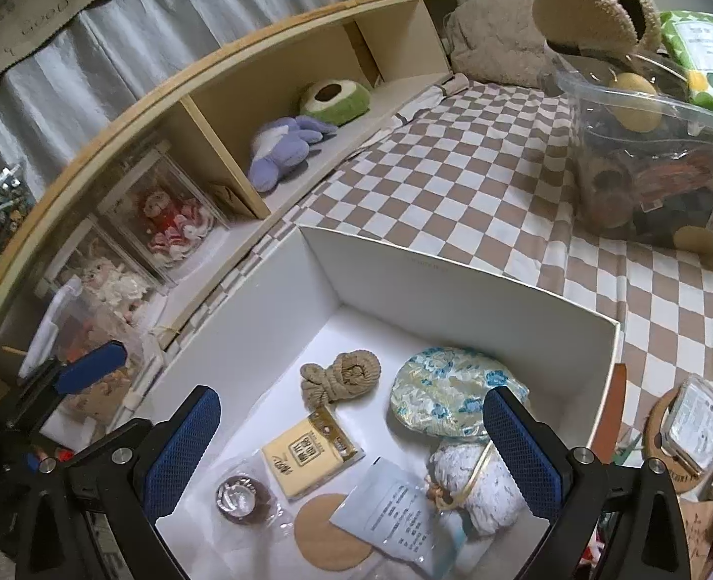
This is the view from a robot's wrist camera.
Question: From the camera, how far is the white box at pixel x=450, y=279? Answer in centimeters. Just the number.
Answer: 20.1

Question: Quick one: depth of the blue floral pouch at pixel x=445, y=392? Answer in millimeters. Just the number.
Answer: 221

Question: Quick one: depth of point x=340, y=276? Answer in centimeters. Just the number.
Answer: 30.0

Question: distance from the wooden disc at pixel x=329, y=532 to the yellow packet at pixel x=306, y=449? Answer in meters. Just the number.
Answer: 0.072

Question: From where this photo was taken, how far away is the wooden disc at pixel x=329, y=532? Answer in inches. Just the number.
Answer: 7.2

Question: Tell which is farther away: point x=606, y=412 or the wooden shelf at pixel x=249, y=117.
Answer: wooden shelf at pixel x=249, y=117

